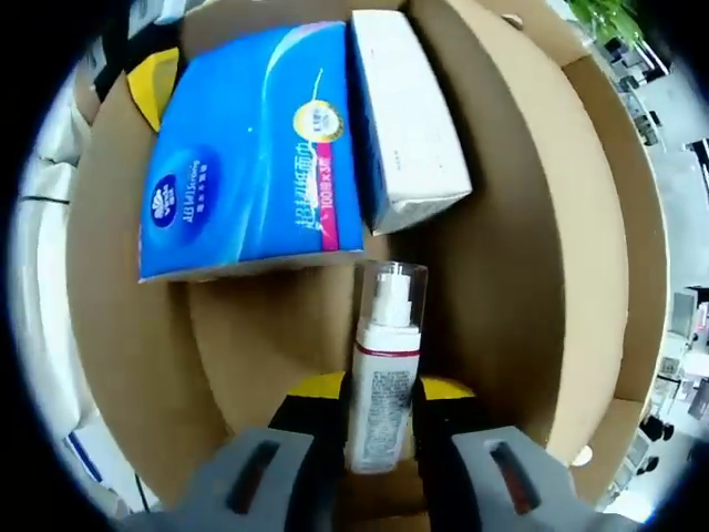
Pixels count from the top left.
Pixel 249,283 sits 116mm from the camera.
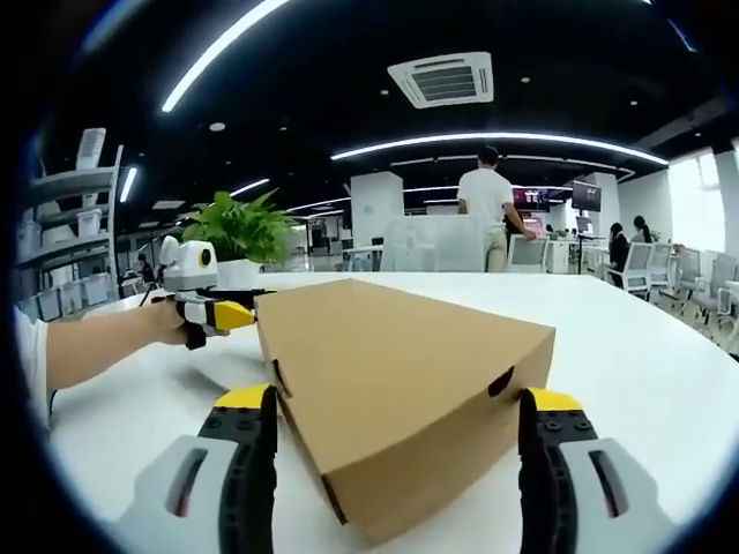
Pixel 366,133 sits 3194mm from the camera.
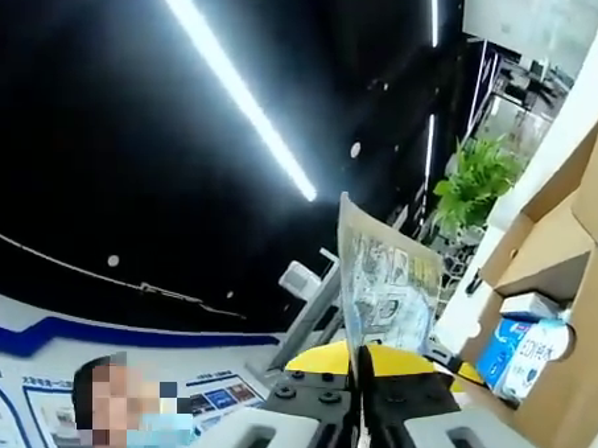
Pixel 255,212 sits 2817mm from the camera.
